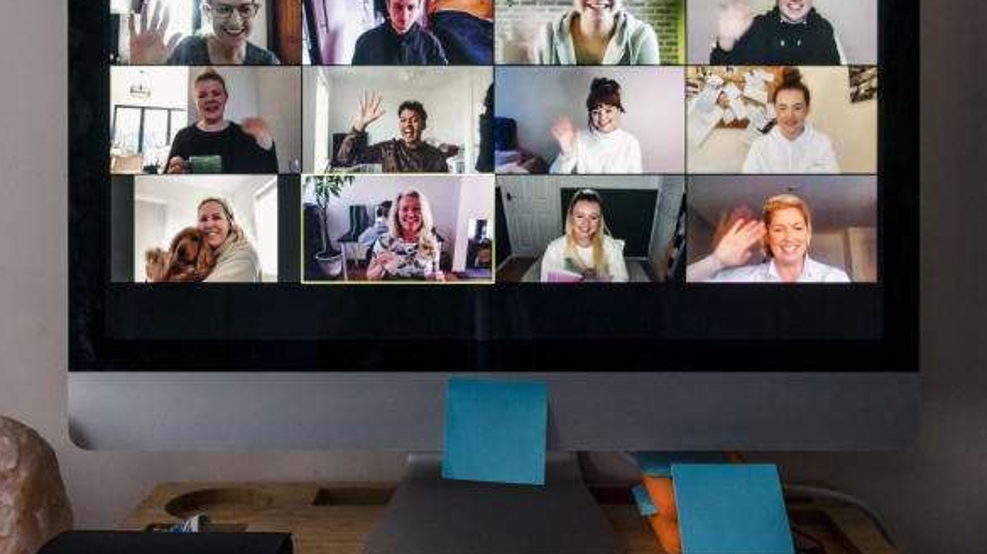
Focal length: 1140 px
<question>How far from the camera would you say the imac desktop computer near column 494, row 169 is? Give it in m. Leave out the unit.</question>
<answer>0.876</answer>
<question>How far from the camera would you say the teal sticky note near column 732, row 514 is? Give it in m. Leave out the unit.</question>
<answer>0.801</answer>
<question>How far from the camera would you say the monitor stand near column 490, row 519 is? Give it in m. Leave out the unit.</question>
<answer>0.860</answer>
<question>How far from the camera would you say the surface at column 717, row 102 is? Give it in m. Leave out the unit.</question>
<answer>0.877</answer>
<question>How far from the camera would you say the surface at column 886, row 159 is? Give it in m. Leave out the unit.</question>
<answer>0.869</answer>
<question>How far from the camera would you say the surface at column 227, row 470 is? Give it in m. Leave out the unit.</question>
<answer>1.033</answer>
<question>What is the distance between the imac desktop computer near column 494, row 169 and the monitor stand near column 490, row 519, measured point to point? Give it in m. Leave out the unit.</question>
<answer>0.264</answer>
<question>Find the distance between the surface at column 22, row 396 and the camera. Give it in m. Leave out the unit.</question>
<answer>1.035</answer>
